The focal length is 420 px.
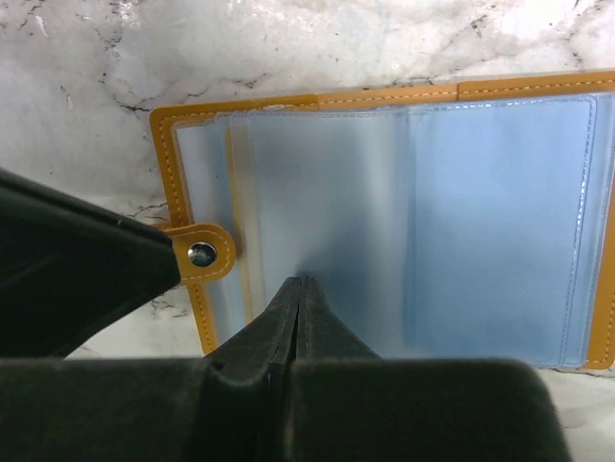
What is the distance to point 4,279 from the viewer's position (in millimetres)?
91

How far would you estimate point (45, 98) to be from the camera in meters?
0.15

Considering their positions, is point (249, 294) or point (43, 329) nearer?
point (43, 329)

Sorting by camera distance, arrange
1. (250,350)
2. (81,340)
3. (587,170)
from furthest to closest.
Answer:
(587,170)
(81,340)
(250,350)

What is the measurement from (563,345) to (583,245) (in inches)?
1.56

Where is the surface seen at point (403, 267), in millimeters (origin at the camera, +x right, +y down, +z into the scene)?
(34, 13, 146)

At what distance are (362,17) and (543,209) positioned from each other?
8.4 cm

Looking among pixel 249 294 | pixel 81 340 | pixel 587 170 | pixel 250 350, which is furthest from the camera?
pixel 249 294

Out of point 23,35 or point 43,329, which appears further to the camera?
point 23,35

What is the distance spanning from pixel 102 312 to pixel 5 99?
0.326 ft

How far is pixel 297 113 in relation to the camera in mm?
137

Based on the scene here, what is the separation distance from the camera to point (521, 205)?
0.441ft

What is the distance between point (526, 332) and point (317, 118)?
0.11 meters

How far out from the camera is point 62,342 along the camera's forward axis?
106mm

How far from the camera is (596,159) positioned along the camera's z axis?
128mm

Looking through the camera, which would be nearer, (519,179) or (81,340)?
(81,340)

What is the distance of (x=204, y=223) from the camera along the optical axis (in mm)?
144

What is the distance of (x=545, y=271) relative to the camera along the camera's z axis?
14.1 cm

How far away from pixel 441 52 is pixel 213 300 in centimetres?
12.2

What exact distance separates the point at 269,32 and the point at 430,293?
0.10 meters

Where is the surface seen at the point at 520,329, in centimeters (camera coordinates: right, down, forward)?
(7.7, 3.6, 14.8)

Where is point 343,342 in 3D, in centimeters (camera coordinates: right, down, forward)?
(0.8, 2.3, 8.8)

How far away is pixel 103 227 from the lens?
0.11m
